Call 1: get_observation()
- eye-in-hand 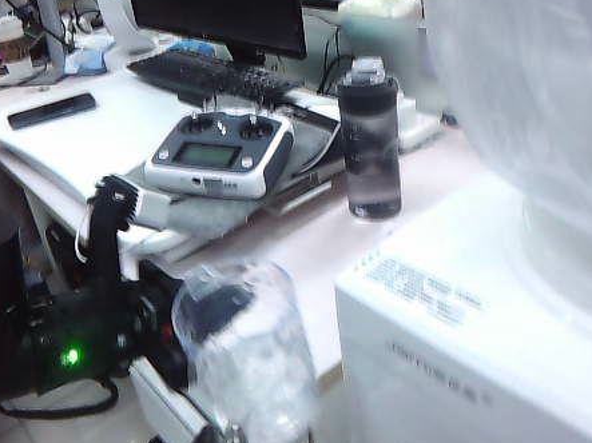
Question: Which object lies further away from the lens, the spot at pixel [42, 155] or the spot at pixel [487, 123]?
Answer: the spot at pixel [42, 155]

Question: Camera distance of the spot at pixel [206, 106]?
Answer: ~831 mm

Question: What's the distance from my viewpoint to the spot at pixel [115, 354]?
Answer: ~379 mm

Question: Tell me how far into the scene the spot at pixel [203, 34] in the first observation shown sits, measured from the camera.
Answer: ~1143 mm

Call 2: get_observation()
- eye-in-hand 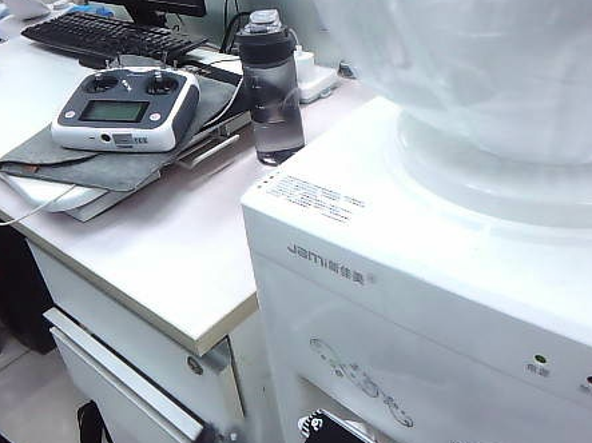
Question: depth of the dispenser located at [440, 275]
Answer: ~322 mm

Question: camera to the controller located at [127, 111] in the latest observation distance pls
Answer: ~774 mm

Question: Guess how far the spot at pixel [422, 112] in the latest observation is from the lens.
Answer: ~327 mm

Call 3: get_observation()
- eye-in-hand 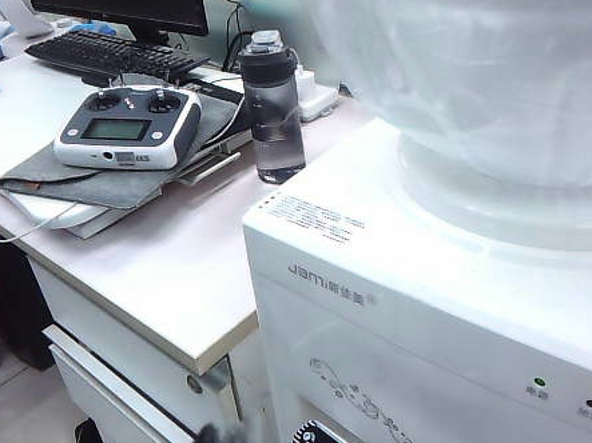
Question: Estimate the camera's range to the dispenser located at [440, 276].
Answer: ~336 mm

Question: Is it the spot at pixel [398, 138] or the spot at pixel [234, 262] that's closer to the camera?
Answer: the spot at pixel [398, 138]

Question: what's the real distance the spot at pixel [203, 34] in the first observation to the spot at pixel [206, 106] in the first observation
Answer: ~374 mm

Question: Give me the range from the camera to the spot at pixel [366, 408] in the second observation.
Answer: ~424 mm

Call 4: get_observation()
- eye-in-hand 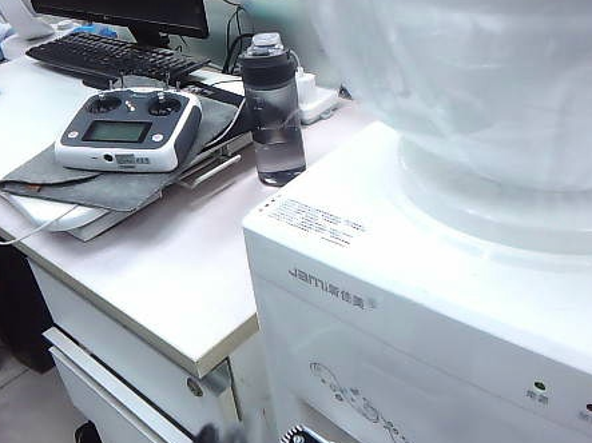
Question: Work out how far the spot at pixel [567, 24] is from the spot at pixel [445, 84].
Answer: ~57 mm

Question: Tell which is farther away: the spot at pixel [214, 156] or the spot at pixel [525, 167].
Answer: the spot at pixel [214, 156]

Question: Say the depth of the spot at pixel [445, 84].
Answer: ~287 mm

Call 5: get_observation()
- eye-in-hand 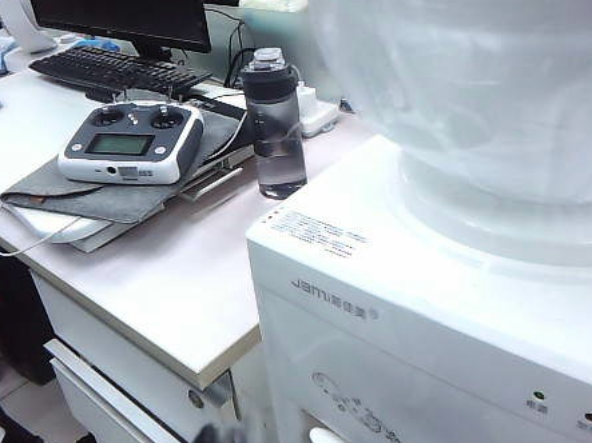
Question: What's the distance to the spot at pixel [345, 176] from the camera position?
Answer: ~462 mm

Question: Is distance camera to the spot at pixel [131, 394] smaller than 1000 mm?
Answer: yes

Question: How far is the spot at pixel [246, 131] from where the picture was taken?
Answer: ~902 mm

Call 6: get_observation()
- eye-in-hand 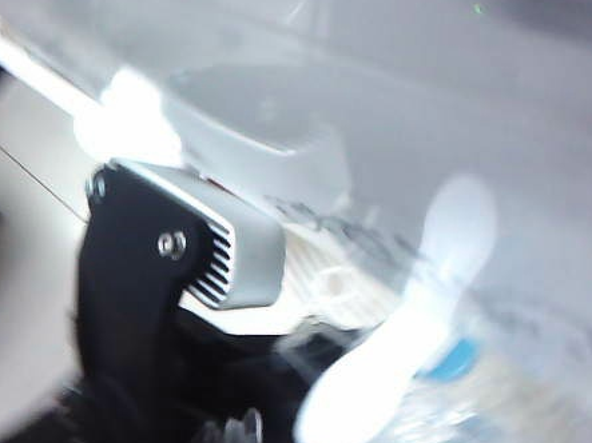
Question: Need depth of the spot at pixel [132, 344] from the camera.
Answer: ~173 mm

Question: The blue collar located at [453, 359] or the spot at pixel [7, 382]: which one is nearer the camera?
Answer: the blue collar located at [453, 359]

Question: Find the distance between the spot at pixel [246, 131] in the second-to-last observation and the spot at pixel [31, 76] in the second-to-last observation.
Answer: ~671 mm

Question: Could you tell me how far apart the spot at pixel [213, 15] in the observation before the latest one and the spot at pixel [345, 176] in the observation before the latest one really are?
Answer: ~881 mm

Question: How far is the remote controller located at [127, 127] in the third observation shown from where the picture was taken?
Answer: ~785 mm

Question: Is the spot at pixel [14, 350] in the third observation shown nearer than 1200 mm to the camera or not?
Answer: no

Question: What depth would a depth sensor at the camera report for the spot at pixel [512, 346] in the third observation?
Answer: ~303 mm

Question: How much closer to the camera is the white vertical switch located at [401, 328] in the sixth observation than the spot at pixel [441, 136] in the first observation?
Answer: 828 mm

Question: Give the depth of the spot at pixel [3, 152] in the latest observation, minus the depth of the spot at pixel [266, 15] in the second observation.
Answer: 585 mm

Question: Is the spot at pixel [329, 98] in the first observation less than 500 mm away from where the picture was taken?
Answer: no

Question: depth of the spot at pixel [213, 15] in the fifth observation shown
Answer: ~1225 mm

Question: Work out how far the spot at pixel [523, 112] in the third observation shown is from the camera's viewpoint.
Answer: ~280 mm

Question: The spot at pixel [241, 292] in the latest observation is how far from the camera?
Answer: ~154 mm

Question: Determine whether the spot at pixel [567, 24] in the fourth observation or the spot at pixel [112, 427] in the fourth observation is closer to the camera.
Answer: the spot at pixel [567, 24] in the fourth observation

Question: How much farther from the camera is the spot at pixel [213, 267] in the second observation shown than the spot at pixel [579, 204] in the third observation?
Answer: 336 mm

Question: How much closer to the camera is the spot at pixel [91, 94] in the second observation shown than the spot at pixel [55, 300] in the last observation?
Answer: 396 mm

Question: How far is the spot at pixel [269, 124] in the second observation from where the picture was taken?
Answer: ~810 mm

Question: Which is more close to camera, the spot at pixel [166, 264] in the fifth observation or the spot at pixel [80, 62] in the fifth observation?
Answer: the spot at pixel [166, 264] in the fifth observation

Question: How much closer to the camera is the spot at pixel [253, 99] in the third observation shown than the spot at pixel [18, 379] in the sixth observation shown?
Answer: 386 mm

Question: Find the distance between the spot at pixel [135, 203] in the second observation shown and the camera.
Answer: ~803 mm

